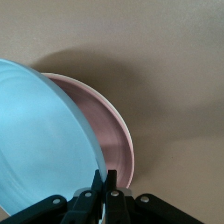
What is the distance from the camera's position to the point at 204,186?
0.24 metres

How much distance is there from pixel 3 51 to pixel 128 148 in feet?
0.62

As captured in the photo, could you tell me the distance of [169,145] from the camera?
22.9 centimetres

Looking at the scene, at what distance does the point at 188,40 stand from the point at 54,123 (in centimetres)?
15.7

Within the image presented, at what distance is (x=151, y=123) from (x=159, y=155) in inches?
1.89

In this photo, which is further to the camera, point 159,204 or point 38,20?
point 38,20

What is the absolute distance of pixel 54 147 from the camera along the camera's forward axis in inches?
7.16

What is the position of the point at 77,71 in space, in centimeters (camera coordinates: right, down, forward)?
(-4.1, -4.8, 21.3)

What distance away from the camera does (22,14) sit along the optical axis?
201 mm

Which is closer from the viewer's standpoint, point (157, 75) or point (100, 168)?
point (100, 168)

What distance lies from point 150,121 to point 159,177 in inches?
3.38

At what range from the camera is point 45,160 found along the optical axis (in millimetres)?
194

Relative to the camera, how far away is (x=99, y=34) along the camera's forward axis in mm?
195

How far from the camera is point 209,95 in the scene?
0.652 feet

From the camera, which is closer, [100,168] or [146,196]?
[146,196]

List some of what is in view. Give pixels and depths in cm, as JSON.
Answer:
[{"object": "pink plate", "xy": [116, 135], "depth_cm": 22.0}, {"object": "blue plate", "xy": [29, 140], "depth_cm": 19.2}]

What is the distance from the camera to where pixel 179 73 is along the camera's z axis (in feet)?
0.64

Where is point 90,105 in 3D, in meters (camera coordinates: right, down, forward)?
(-0.026, -0.008, 0.215)
